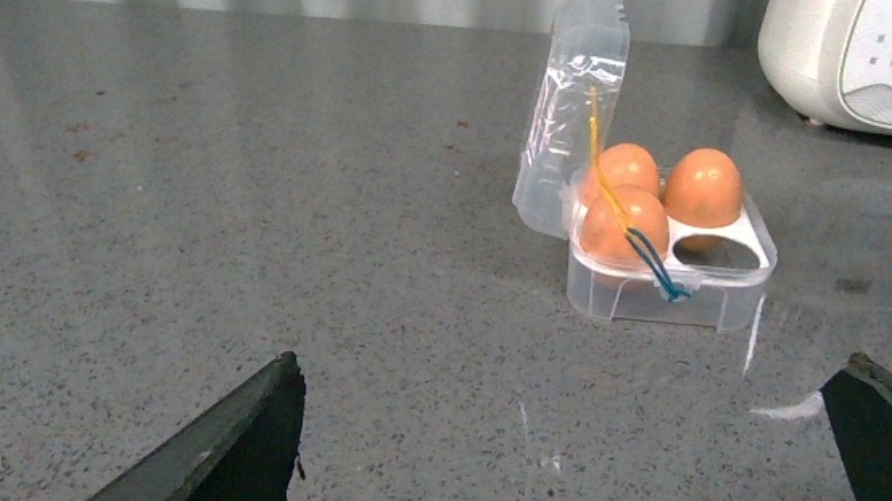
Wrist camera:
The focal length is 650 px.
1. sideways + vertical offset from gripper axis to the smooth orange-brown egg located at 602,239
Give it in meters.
right 0.036 m, down 0.080 m
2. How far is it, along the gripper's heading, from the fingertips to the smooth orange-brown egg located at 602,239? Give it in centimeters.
18.3 cm
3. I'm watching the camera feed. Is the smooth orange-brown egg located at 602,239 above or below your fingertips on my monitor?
above
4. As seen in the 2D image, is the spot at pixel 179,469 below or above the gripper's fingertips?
below
